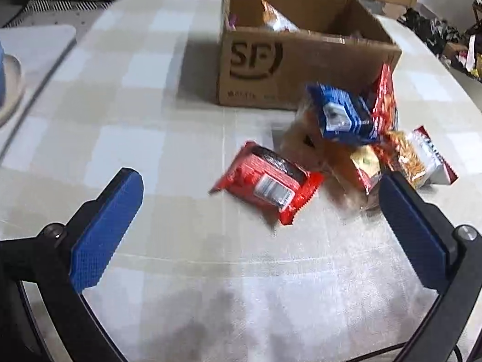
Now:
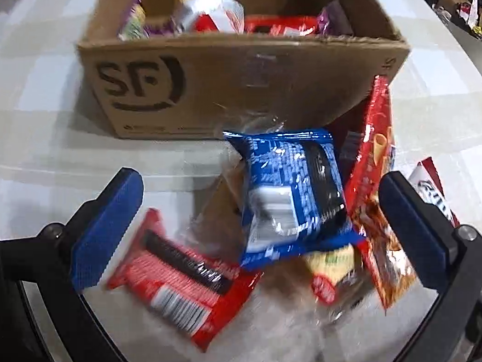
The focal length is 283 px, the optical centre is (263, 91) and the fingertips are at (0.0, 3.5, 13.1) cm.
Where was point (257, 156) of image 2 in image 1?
[325, 92]
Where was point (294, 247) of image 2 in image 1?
[348, 135]
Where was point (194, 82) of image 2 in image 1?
[286, 60]
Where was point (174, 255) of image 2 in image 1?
[270, 158]
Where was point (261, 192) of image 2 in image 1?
[330, 105]
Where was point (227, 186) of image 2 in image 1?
[301, 122]
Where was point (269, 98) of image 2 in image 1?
[325, 75]
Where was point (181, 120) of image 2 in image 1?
[268, 89]
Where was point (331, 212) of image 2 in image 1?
[366, 121]
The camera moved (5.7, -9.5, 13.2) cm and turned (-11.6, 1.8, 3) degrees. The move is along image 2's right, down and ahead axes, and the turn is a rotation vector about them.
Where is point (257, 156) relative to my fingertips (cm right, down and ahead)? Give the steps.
Same point in image 1: (325, 92)
Lens distortion: small
With the camera's turn undone = (325, 92) rotated by (11.6, -1.8, -3) degrees = (315, 31)
Parallax in y = 31 - 156 = -125 px
Pixels from centre = 31 - 91 = -60 px
Depth = (focal length * move down - pixels from centre * move ahead) / parallax = (283 * (-9.5) - (-60) * 13.2) / (-125) = (-2688.5 - (-792)) / (-125) = -1896.5 / (-125) = 15.2 cm
Right of the camera = (x - centre x) * depth / focal length = (257 - 263) * 15.2 / 283 = -0.3 cm
Down from the camera = (y - centre y) * depth / focal length = (156 - 91) * 15.2 / 283 = 3.5 cm
Offset = (right, down, depth) - fingertips = (-0.3, 3.5, 15.2) - (0.0, 3.5, 13.1) = (-0.3, 0.0, 2.1) cm
Would the fingertips close on that exact spot? no
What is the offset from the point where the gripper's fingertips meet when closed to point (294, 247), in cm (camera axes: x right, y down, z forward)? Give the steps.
Same point in image 1: (348, 135)
Lens distortion: too large to triangulate
Estimated depth: about 12.5 cm
Right of the camera: about 1.6 cm
Down from the camera: about 7.8 cm
Offset = (right, down, depth) - fingertips = (1.6, 7.8, 12.5) - (0.0, 3.5, 13.1) = (1.6, 4.3, -0.6) cm
Would the fingertips close on that exact spot? no
